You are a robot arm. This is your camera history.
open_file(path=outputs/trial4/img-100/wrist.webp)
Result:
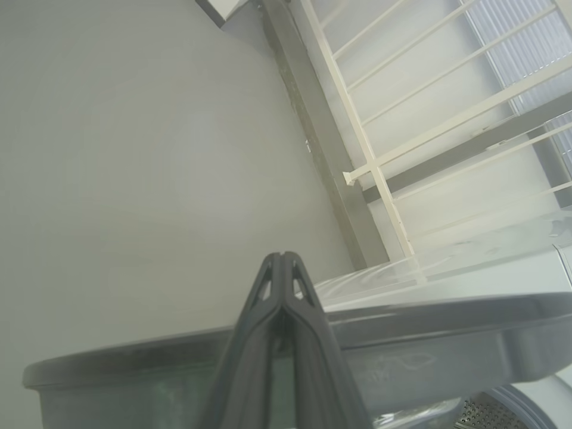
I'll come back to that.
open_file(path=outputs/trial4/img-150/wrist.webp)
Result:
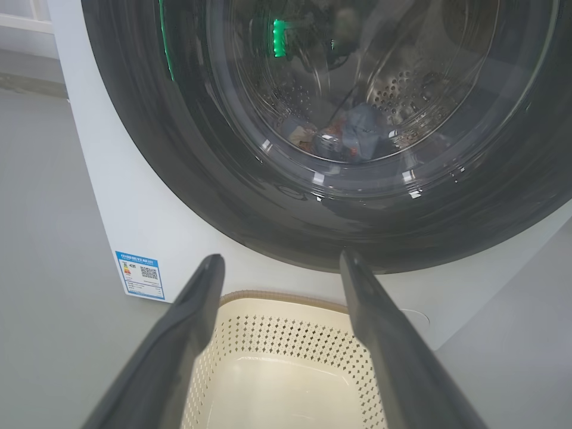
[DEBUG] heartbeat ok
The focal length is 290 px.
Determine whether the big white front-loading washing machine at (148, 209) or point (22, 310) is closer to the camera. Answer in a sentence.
The nearer to the camera, of the big white front-loading washing machine at (148, 209) and point (22, 310), is the big white front-loading washing machine at (148, 209).
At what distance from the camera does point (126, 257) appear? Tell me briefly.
Point (126, 257) has a depth from the camera of 43.4 centimetres.
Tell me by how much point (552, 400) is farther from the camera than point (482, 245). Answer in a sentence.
How much farther point (552, 400) is than point (482, 245) from the camera: 18.6 centimetres.
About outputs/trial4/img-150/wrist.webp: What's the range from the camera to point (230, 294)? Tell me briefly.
Point (230, 294) is at a depth of 40.3 centimetres.
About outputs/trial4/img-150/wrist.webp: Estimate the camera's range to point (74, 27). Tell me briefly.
Point (74, 27) sits 24.6 centimetres from the camera.
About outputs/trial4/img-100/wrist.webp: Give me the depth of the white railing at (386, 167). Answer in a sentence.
From where the picture was taken, the white railing at (386, 167) is about 114.7 centimetres away.
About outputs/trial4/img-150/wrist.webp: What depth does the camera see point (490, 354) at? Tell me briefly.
The photo places point (490, 354) at a depth of 53.6 centimetres.
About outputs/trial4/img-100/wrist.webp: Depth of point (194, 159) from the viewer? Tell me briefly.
Point (194, 159) is at a depth of 85.6 centimetres.
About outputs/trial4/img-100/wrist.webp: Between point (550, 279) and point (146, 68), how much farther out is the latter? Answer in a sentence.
Measured from the camera, point (146, 68) sits behind point (550, 279) by 51.8 centimetres.
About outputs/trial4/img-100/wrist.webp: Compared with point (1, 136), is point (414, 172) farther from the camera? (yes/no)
Yes
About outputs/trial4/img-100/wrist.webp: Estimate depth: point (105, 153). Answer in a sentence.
The estimated depth of point (105, 153) from the camera is 68.8 centimetres.
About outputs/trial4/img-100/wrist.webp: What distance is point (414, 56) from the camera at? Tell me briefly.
Point (414, 56) lies at roughly 99.5 centimetres from the camera.
